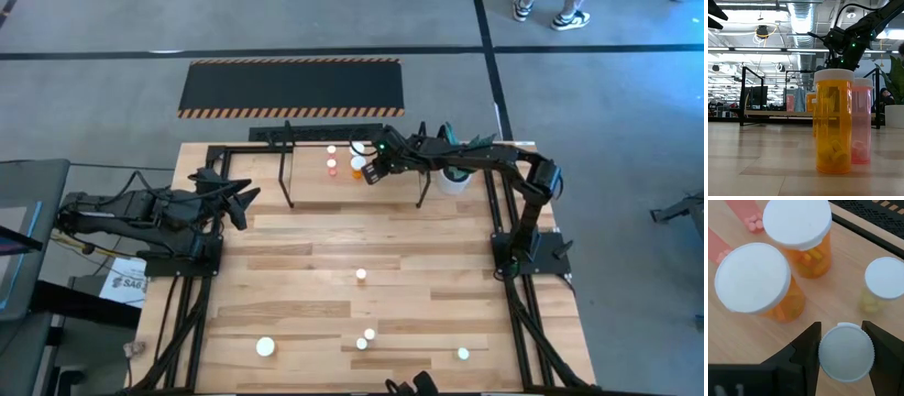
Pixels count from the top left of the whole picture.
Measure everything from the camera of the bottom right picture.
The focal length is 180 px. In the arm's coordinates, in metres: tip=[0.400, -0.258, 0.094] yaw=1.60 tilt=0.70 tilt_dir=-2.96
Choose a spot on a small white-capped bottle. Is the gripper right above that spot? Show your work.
Small white-capped bottle: at (845, 352)
Spot straight below the gripper: (842, 329)
Gap right in the picture ~ 0.002 m
Gap up in the picture ~ -0.015 m
Picture right, in the arm's axes = (cos(yaw), sin(yaw)) = (cos(1.60), sin(1.60)) = (-0.029, 1.000)
Picture up, in the arm's axes = (-sin(yaw), cos(yaw)) = (-1.000, -0.029)
Move = gap right * picture right + gap up * picture up = 0.002 * (-0.029, 1.000) + (-0.015) * (-1.000, -0.029) = (0.015, 0.002) m
Target = tip + move = (0.400, -0.258) + (0.015, 0.002) = (0.415, -0.256) m
Distance to move = sqrt(0.015**2 + 0.002**2) = 0.015 m
Lined up (within 0.02 m)? 0.015 < 0.02, so yes
